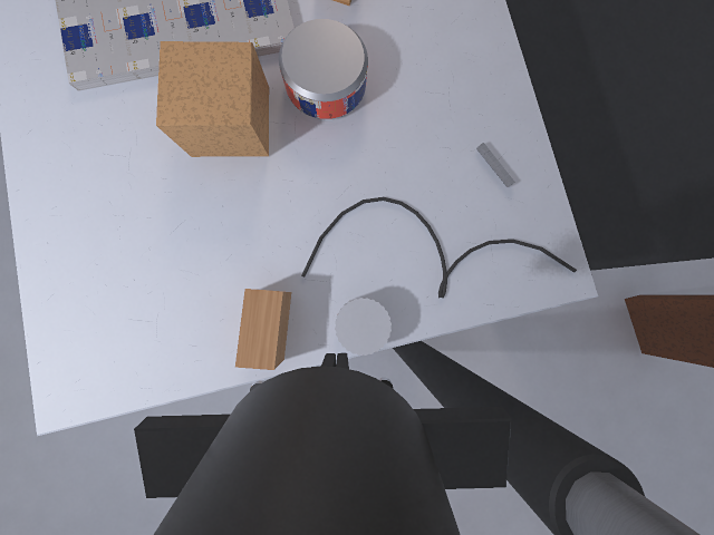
What vertical offset, in the gripper frame, lies between the can at (324, 68) and the gripper's approach axis? Reply in plain English. -> To line the gripper up with the can at (324, 68) in its own frame, it must move 20.8cm up.
Distance, please: fingertips to the block at (263, 329). Reply in plain English. -> The gap from the gripper tips to the block at (263, 329) is around 11.9cm.
Tell me if the can at (324, 68) is further right than the fingers. -> no
To point my fingers straight at the box at (213, 98), up or down in my image? Reply in plain English. -> In this camera frame, the fingers aim at the box at (213, 98) once they move up.
how far is the surface at (193, 50) in front of gripper along the direction its pointing
Reply in plain English. -> Looking down the gripper's axis, the fingertips are behind the surface at (193, 50) by 14.1cm.
Forward gap along the gripper's axis between gripper tips and the surface at (465, 315)? Reply in plain English. -> Projected onto the approach axis, the distance from the fingertips to the surface at (465, 315) comes to 13.8cm.
The driver bit at (495, 165) closer than 14cm to the fingertips? -> no
